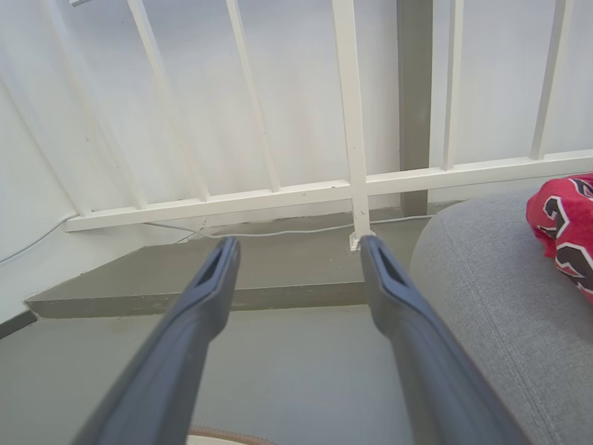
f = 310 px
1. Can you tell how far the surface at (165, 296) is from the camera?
804 mm
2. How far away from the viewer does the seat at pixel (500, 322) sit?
276 mm
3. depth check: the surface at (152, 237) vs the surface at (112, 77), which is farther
The surface at (152, 237)
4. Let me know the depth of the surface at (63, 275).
927 mm
